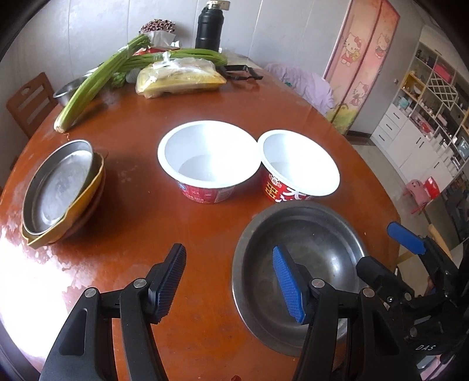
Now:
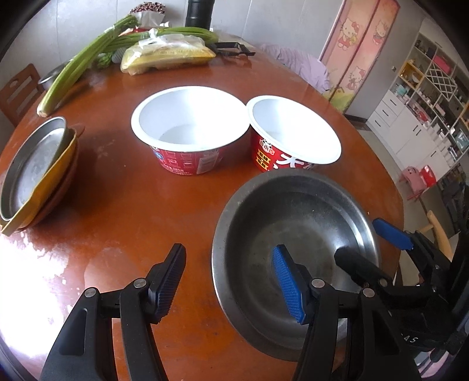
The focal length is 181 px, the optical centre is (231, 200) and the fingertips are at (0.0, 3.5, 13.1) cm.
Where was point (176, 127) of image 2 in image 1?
[194, 157]
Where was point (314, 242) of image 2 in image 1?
[314, 261]
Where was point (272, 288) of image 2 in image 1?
[277, 300]
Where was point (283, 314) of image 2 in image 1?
[286, 320]
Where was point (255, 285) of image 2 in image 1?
[263, 297]
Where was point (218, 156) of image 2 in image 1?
[233, 188]
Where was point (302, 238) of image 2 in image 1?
[303, 258]
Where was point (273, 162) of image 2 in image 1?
[280, 193]
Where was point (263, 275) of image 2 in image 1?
[270, 289]
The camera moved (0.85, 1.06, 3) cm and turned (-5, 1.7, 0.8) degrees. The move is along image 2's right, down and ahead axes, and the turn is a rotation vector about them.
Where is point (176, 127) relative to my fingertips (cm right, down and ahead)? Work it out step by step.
In image 1: (194, 157)
Lens distortion: too large to triangulate
Depth by eye ~ 19.4 cm
Right of the camera ~ -6.4 cm
Down from the camera ~ -8.7 cm
Offset = (right, down, depth) - fingertips = (-6.4, -8.7, 19.4) - (0.0, 3.5, 13.1) = (-6.4, -12.2, 6.3) cm
If I closed now, would that point be between the fingertips? no
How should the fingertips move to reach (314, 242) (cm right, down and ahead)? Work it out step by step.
In image 1: (314, 261)
Lens distortion: too large to triangulate
Depth by eye ~ 14.7 cm
Right of the camera ~ 7.4 cm
Down from the camera ~ 3.7 cm
Offset = (right, down, depth) - fingertips = (7.4, 3.7, 14.7) - (0.0, 3.5, 13.1) = (7.4, 0.2, 1.6) cm
If I closed now, would that point be between the fingertips? no
